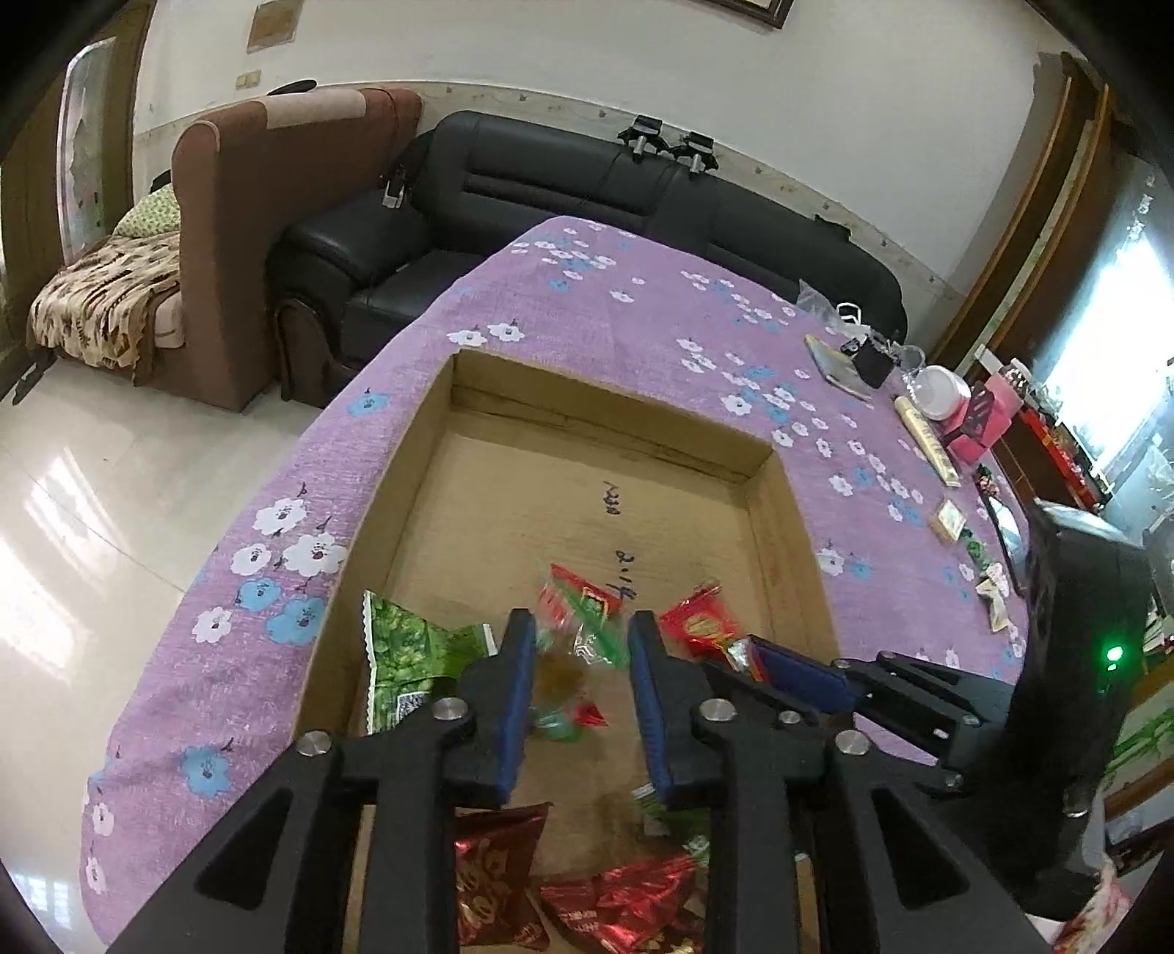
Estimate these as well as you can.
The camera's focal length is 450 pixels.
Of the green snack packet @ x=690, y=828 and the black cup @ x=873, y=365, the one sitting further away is the black cup.
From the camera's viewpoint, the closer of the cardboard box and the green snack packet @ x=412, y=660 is the green snack packet.
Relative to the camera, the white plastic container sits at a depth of 493 mm.
